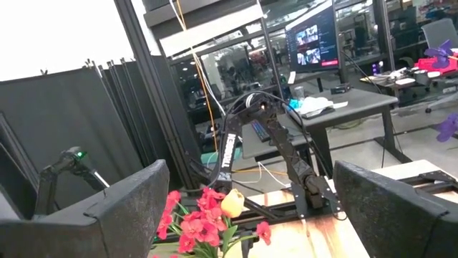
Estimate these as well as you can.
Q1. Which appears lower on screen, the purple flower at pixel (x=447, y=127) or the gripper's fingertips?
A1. the gripper's fingertips

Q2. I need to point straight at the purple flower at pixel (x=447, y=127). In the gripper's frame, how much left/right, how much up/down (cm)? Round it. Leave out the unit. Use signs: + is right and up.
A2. [+24, -4]

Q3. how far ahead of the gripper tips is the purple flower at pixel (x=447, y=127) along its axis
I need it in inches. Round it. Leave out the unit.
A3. 6

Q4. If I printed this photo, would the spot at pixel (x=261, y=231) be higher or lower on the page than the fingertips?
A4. lower

